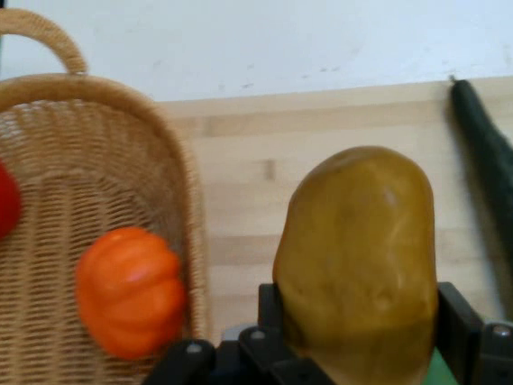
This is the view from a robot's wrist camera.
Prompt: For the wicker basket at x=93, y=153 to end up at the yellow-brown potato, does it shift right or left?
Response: right

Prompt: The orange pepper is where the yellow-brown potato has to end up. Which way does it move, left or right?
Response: left

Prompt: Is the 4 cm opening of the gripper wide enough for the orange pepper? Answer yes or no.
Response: no

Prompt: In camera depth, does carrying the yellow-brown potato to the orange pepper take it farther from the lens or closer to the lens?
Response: farther

